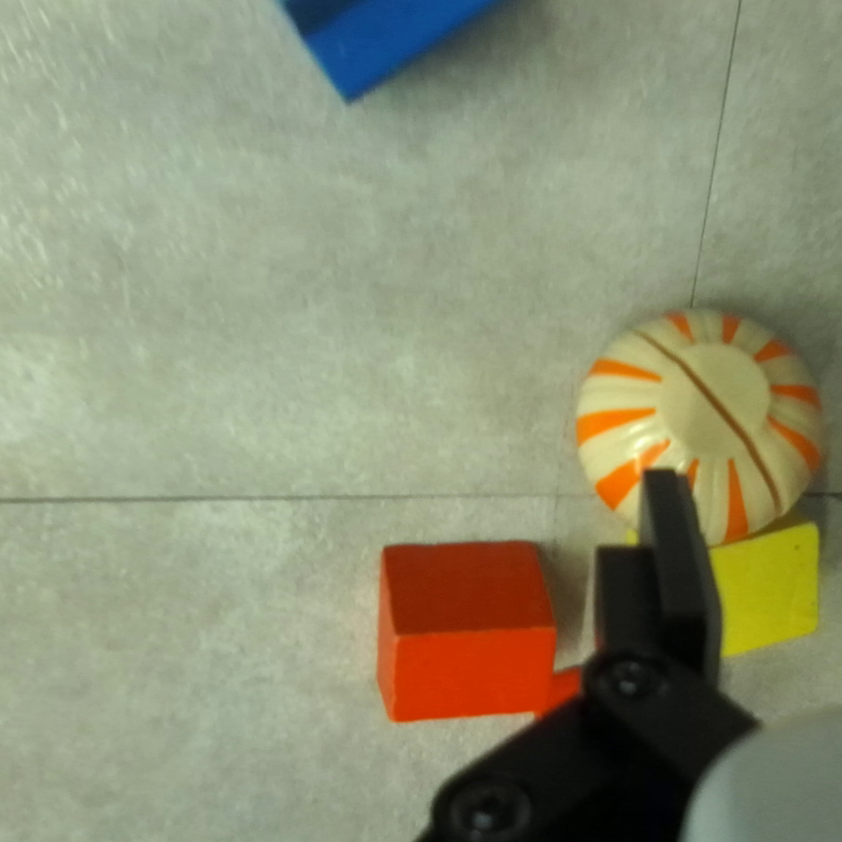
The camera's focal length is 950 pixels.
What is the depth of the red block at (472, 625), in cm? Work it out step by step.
True size ≈ 4.3 cm
Edges: (467, 543), (479, 715)
Size in the image = √((479 - 467)² + (715 - 543)²) = 172 px
Distance from the camera = focal length × true size / size in the image = 950 × 4.3 / 172 = 23.8 cm
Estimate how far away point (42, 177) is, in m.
0.190
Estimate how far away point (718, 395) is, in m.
0.203
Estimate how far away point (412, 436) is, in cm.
23.1
